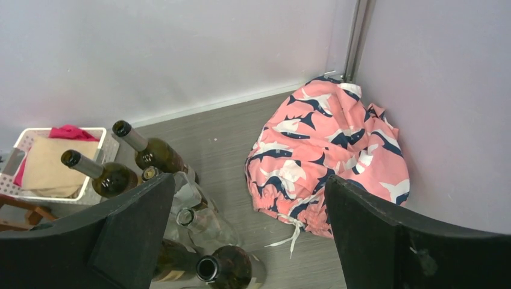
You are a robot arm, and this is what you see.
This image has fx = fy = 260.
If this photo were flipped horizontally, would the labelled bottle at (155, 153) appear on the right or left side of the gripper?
right
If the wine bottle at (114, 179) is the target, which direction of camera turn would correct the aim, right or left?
left
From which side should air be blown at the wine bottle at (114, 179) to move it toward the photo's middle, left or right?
left
